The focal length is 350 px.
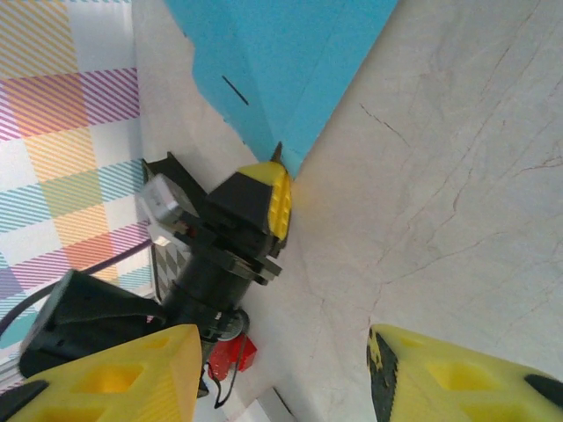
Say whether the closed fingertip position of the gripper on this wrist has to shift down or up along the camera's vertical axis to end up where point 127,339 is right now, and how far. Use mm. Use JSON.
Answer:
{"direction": "down", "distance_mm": 50}

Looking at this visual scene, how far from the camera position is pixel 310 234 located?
31.9cm

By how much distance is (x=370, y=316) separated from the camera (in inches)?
11.54

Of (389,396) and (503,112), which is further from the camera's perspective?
(503,112)

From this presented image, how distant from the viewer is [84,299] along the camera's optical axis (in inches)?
8.68

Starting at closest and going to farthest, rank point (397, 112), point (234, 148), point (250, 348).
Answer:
point (397, 112)
point (234, 148)
point (250, 348)

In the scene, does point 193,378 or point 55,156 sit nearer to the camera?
point 193,378

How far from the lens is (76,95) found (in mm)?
483

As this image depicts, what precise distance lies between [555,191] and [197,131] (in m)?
0.358

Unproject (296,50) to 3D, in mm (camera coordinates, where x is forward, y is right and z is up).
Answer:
(242, 14, 114)

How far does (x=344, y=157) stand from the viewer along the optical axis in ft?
0.840

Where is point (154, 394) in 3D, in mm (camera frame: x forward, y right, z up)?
(63, -23, -33)

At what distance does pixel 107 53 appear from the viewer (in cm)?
46.9

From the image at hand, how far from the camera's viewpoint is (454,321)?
0.755ft

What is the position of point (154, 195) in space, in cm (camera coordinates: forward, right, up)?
(30.4, -10.9, 1.5)

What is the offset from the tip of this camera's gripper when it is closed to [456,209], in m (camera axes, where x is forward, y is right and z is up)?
(0.111, 0.104, 0.037)

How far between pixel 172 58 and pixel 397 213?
0.325 m

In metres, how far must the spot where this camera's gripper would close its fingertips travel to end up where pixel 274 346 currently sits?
0.398

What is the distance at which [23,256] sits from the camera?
62.1 cm

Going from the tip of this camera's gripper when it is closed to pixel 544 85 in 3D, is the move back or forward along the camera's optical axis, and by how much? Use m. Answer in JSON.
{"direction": "forward", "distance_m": 0.060}

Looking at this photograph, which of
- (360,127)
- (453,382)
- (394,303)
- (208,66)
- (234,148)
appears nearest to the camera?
(453,382)

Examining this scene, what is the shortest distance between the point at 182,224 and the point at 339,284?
14.7 cm

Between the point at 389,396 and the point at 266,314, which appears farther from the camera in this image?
the point at 266,314

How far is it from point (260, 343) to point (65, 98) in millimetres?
441

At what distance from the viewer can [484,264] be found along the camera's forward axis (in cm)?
20.1

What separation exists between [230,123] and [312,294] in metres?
0.190

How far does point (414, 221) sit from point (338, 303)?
0.420ft
